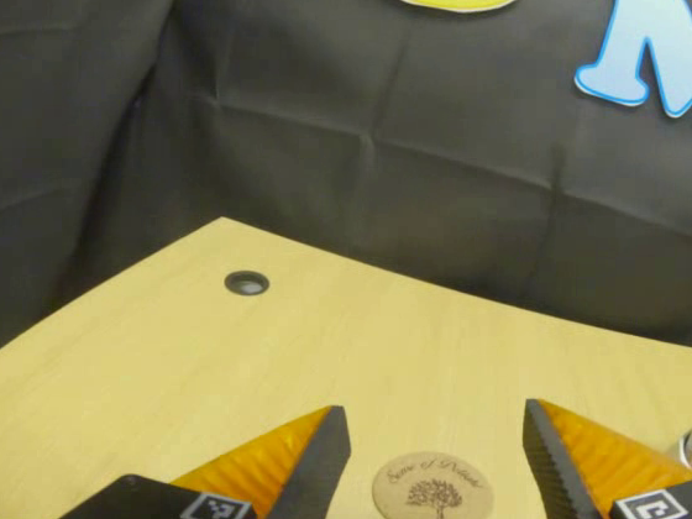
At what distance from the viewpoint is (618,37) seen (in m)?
0.453

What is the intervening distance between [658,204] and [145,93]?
3.780 ft

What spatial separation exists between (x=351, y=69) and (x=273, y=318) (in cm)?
51.0

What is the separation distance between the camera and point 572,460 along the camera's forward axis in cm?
8.7

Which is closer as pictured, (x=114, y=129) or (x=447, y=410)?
(x=447, y=410)

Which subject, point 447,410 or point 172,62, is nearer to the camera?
point 447,410

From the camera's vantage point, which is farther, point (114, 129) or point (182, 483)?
point (114, 129)

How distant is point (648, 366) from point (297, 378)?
0.519 meters

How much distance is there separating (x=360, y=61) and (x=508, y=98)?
0.919 ft

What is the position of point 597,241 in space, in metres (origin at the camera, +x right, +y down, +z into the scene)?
(0.432, -0.031, 0.586)

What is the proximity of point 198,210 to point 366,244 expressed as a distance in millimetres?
412

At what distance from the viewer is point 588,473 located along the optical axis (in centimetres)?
7.8

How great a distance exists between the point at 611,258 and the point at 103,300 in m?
0.784

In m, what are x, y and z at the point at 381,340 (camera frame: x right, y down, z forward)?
(0.040, 0.112, 0.472)

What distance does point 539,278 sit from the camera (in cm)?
64.9

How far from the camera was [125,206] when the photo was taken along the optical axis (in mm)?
951

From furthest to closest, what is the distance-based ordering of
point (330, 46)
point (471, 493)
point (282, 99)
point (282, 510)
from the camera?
point (282, 99) → point (330, 46) → point (471, 493) → point (282, 510)

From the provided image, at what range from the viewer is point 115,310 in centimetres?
41.0

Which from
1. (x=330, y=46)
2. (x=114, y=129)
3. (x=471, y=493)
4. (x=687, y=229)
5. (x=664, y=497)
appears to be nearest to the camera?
(x=664, y=497)

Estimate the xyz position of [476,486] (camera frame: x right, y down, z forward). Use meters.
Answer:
(0.098, 0.227, 0.279)

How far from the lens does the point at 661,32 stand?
0.405 m

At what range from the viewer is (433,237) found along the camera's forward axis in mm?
699

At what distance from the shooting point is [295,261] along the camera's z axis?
61.3 cm
